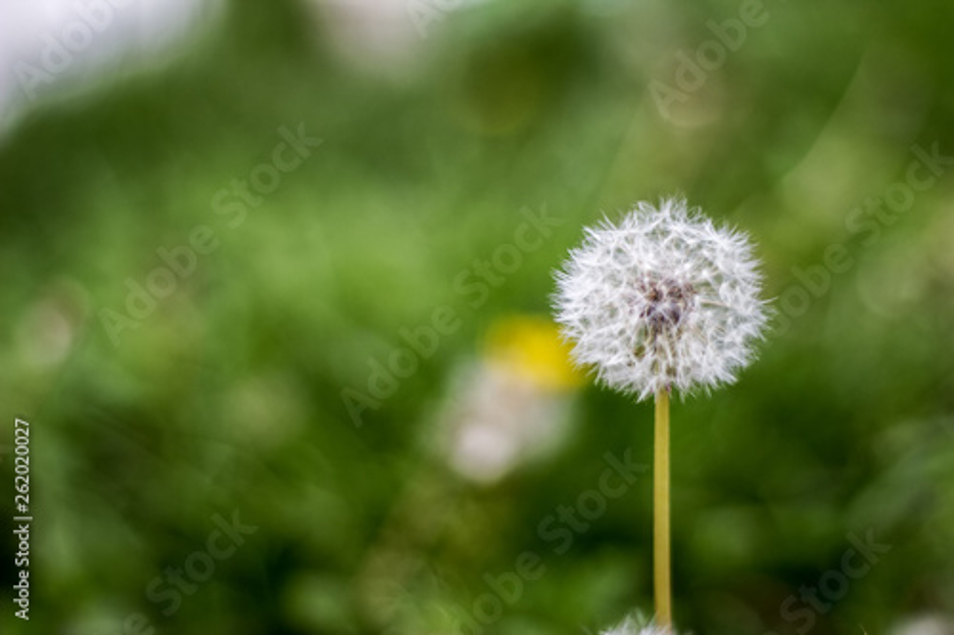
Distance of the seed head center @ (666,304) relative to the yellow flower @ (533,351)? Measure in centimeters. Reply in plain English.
They're about 21.2 cm apart.
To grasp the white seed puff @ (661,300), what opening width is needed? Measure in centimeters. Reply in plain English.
About 4.1 cm.
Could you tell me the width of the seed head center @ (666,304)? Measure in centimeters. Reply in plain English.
The seed head center @ (666,304): about 1.1 cm.
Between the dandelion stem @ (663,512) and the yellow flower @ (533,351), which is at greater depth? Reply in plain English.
The yellow flower is further.
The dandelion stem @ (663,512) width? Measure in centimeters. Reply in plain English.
0.3 cm wide.
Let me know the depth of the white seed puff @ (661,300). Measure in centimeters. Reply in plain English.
Somewhere near 34.9 cm.
